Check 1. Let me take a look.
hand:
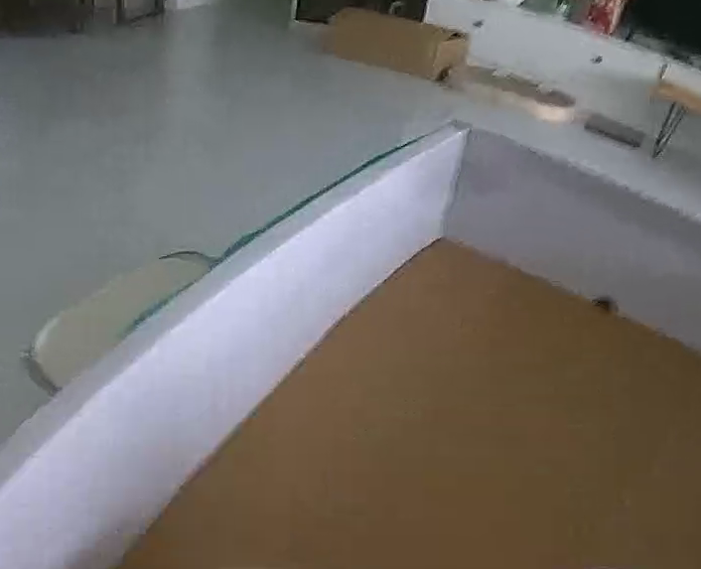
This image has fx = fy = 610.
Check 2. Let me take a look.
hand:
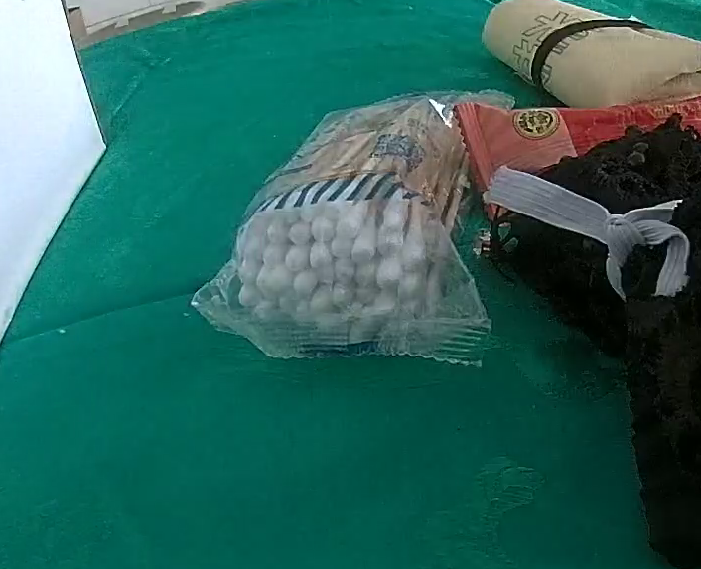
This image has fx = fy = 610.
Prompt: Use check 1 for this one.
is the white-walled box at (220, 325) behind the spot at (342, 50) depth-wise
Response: nope

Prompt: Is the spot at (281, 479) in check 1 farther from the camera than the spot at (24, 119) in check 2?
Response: yep

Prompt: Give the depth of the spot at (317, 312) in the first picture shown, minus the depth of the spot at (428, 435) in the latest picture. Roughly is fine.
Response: 0.2 m

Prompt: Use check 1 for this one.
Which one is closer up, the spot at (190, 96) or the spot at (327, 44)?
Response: the spot at (190, 96)

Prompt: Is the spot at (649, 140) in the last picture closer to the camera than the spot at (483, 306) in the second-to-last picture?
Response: yep

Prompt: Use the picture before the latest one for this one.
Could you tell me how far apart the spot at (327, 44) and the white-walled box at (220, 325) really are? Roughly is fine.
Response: 3.0 m

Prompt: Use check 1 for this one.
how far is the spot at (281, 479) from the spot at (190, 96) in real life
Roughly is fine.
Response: 2.5 m

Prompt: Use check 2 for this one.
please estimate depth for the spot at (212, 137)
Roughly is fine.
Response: 0.3 m

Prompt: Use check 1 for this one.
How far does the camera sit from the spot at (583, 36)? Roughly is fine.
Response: 2.5 m

